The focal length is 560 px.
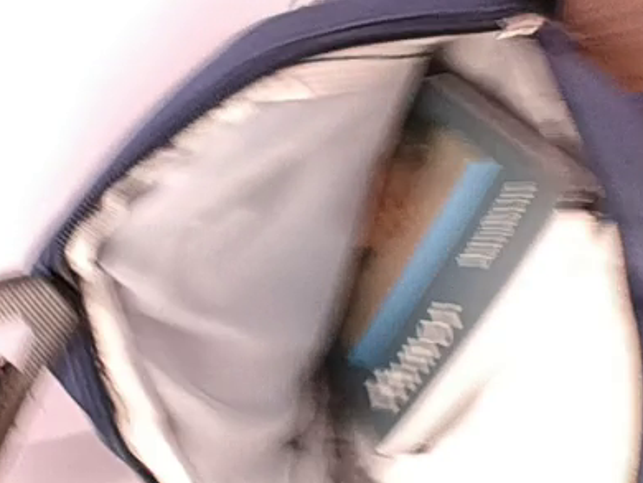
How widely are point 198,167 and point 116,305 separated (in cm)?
4.9

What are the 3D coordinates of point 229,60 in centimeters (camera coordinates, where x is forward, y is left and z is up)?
(15.4, 2.6, 5.2)

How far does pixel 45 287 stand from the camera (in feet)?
0.502

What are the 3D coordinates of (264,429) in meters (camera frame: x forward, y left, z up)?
(0.227, 0.024, -0.079)

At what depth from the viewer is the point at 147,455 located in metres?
0.182

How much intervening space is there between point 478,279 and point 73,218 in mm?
182

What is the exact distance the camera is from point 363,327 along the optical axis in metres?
0.299

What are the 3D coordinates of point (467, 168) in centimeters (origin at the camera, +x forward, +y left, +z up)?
(25.7, -6.9, 3.4)

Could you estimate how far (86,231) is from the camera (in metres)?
0.151

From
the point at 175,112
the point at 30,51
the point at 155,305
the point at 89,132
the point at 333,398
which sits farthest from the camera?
the point at 89,132

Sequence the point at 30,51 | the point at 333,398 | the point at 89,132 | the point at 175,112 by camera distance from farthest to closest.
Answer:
the point at 89,132
the point at 30,51
the point at 333,398
the point at 175,112

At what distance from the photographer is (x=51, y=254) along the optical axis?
0.153m

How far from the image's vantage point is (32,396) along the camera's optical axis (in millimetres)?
159

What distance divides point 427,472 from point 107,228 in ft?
0.716

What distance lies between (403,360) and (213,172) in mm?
157

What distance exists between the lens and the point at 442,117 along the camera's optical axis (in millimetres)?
265

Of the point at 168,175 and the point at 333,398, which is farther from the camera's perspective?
the point at 333,398

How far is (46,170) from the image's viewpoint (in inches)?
20.63

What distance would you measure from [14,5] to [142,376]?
1.605 feet

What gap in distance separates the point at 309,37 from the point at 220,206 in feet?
0.206

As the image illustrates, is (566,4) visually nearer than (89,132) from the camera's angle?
Yes

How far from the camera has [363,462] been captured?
1.012 ft

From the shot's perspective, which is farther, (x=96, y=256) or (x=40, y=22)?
(x=40, y=22)
